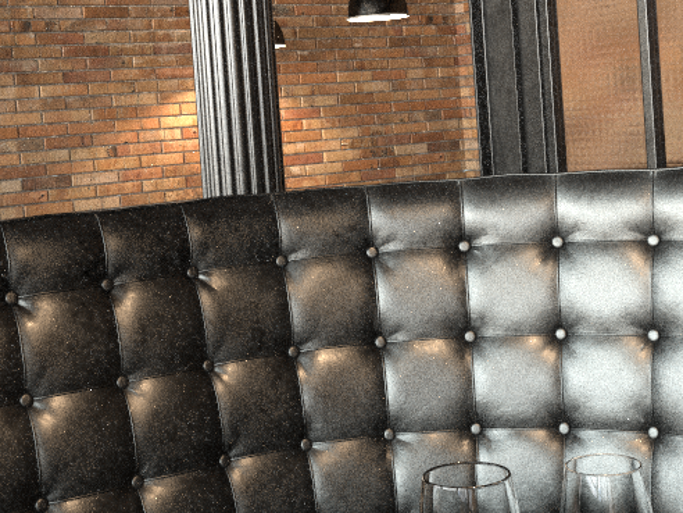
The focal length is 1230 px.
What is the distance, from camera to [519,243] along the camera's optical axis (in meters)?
2.38

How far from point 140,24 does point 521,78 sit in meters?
4.26

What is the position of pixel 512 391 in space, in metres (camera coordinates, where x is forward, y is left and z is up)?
(2.36, -0.32, -0.25)

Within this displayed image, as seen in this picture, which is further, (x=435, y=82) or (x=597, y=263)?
(x=435, y=82)

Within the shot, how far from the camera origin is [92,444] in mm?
2136

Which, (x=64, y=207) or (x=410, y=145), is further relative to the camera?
(x=410, y=145)

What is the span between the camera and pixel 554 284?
7.72 feet

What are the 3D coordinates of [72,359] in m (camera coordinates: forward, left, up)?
(2.14, 0.46, -0.18)

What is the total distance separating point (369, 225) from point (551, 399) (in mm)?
475

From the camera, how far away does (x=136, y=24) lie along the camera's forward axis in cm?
704

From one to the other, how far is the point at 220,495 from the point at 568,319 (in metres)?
0.72

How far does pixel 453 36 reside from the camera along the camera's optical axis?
8.42m

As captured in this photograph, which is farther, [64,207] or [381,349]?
[64,207]

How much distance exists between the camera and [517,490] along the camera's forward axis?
2340 mm

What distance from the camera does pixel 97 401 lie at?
216 cm

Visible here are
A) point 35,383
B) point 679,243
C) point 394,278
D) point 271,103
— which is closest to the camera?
point 35,383

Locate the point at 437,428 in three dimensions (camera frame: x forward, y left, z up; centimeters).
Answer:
(238, -18, -33)

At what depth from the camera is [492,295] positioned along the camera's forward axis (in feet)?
7.80

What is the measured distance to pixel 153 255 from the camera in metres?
2.25

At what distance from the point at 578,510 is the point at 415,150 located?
7183 mm

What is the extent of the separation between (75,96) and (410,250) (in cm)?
483

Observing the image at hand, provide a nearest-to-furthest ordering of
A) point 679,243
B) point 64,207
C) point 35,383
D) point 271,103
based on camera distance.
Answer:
point 35,383 → point 679,243 → point 271,103 → point 64,207

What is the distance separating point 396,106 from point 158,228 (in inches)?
236
